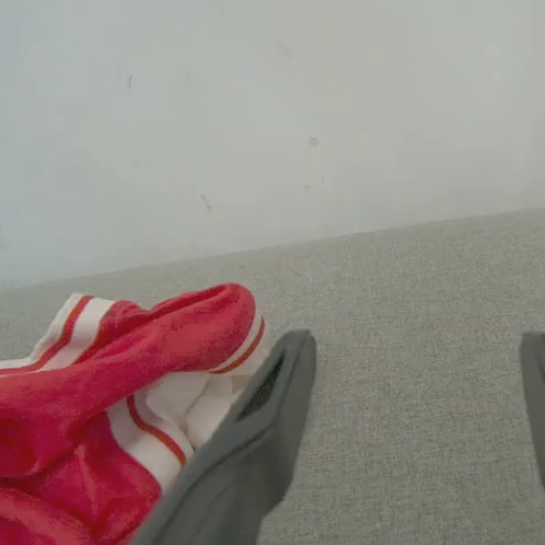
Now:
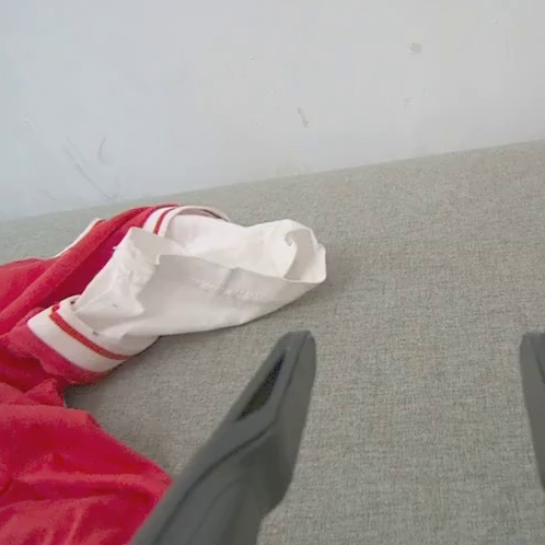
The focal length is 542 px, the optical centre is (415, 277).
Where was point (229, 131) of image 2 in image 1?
[132, 217]
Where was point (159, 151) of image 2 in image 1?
[59, 237]
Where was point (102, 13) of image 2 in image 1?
[4, 106]
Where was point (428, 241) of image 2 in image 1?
[308, 319]
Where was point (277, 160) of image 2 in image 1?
[182, 244]
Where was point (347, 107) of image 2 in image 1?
[250, 194]
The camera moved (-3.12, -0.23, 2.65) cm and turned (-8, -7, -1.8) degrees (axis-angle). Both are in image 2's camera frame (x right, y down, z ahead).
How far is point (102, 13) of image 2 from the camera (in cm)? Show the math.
Match in image 1: (4, 106)
Lens distortion: too large to triangulate
Depth by eye ~ 48.3 cm
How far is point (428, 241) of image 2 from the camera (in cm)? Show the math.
Match in image 1: (308, 319)
Lens distortion: small
Corrected for the turn = (308, 319) rotated by (8, 7, 1.8) degrees = (376, 241)
Parallax in x = 376 - 428 = -52 px
Pixels from centre = 376 - 415 = -39 px
Depth = (focal length * move right - pixels from centre * move ahead) / parallax = (542 * (-3.12) - (-39) * 2.65) / (-52) = (-1691.04 - (-103.35)) / (-52) = -1587.69 / (-52) = 30.5 cm
